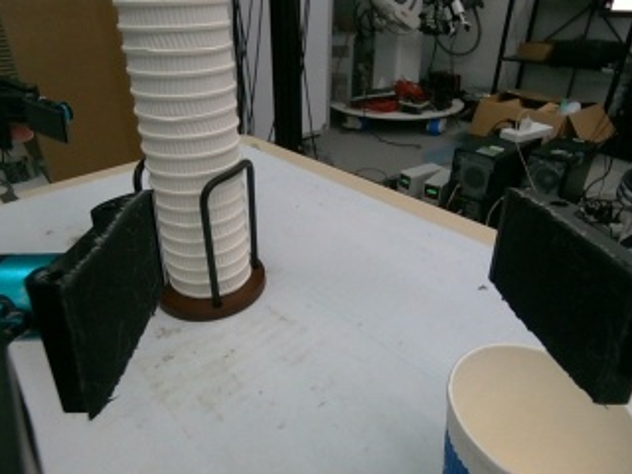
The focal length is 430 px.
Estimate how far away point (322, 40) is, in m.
2.41
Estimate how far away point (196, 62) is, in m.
0.29
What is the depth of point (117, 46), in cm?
178.6
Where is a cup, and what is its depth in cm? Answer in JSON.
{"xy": [550, 437], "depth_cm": 21.1}
